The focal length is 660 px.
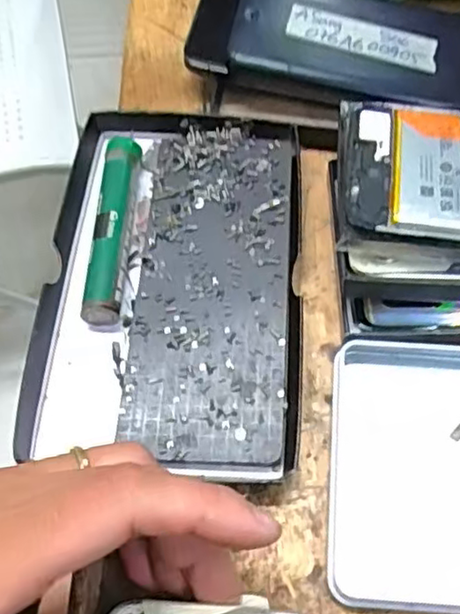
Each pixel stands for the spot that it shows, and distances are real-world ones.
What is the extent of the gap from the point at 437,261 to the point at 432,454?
0.255 feet

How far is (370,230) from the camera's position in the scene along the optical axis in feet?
0.835

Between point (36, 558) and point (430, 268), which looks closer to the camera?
point (36, 558)

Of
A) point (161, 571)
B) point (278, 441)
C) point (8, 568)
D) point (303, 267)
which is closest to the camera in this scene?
point (8, 568)

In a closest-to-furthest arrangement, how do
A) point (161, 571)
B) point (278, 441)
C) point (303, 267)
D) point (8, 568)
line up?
point (8, 568) < point (161, 571) < point (278, 441) < point (303, 267)

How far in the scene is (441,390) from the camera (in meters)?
0.272

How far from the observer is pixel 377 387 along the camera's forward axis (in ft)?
0.898

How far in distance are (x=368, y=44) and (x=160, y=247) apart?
0.149 metres

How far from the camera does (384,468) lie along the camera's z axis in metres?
0.256

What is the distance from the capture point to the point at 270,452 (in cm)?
25.5

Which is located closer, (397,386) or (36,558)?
(36,558)

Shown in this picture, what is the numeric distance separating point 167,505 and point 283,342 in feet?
0.348

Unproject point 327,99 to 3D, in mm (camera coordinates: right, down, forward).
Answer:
(51, -108, 338)

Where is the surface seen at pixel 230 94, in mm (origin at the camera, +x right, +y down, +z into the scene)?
(1, -110, 343)

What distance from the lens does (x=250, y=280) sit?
0.287 m

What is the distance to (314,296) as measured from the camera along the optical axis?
298 millimetres

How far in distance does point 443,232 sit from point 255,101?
0.139 m

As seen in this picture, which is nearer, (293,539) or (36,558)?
(36,558)

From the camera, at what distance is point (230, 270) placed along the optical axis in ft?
0.954

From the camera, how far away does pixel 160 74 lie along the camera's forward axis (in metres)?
0.364

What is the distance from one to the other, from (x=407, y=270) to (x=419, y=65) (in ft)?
0.405

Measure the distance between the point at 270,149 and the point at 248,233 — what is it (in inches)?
1.94

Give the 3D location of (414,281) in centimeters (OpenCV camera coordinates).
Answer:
(7.7, -1.0, 26.7)
